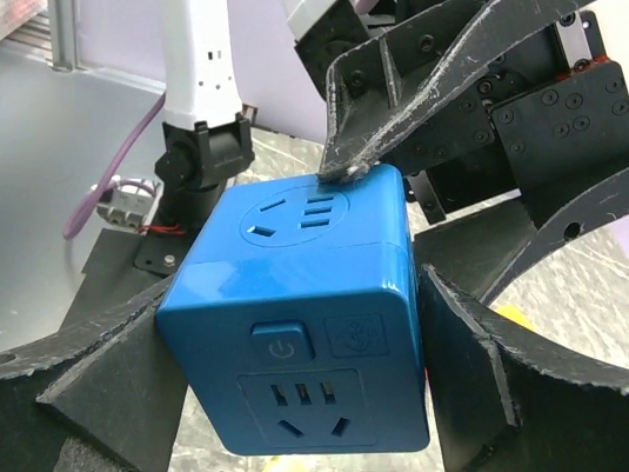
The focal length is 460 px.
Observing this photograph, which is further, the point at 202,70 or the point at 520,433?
the point at 202,70

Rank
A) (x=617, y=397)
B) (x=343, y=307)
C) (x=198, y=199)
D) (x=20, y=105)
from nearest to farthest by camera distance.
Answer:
(x=617, y=397) < (x=343, y=307) < (x=198, y=199) < (x=20, y=105)

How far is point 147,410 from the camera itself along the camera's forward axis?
4.22 inches

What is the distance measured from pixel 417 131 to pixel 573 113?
0.062m

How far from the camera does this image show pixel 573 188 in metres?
0.182

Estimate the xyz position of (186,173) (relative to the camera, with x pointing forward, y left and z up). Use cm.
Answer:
(46.0, 12.7, 6.2)

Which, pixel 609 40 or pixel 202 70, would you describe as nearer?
pixel 609 40

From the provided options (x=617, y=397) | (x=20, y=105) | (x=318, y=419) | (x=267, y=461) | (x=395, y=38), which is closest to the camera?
(x=617, y=397)

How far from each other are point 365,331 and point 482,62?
102mm

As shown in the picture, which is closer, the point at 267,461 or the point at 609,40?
the point at 609,40

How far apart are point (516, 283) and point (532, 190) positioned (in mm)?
526

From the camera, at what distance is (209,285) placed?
107mm

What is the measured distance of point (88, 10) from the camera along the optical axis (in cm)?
67.8

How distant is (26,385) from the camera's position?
6.6 cm

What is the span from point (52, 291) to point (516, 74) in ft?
1.458

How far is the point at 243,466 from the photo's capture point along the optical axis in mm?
396

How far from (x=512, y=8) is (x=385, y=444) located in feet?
0.462

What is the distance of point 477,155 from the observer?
0.206m

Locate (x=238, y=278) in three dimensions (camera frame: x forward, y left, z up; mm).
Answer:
(107, 17, -10)

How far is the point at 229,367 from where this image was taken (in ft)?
0.363

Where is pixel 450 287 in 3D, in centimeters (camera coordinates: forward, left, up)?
(12.3, -3.6, -1.4)

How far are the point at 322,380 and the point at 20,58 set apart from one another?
2.616ft

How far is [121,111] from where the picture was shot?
2.224 feet
